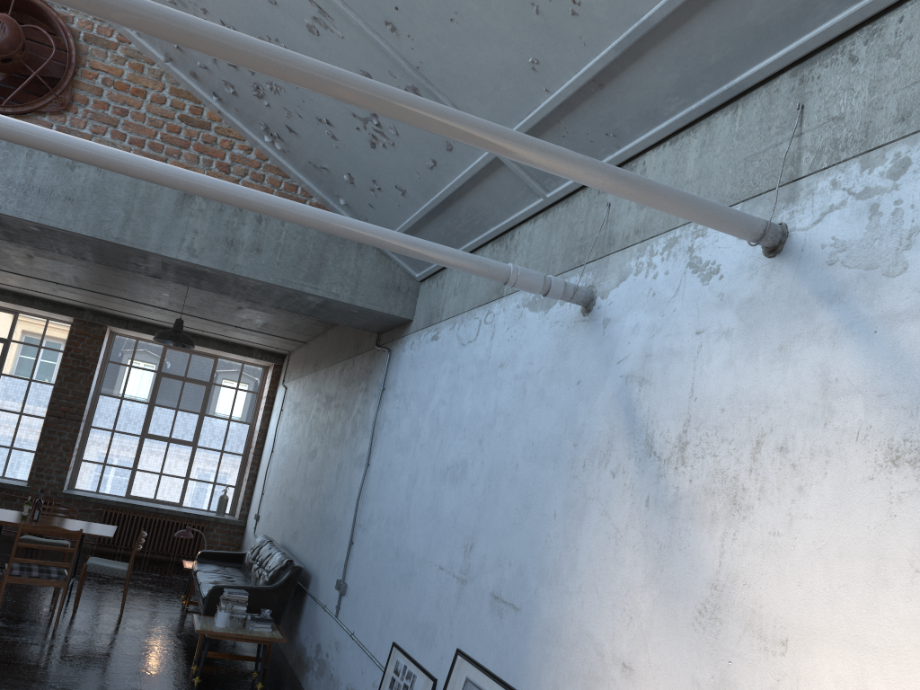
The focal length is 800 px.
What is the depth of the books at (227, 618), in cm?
749.3
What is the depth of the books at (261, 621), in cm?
755.0
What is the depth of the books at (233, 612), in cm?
751.8
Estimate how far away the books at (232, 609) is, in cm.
752.2
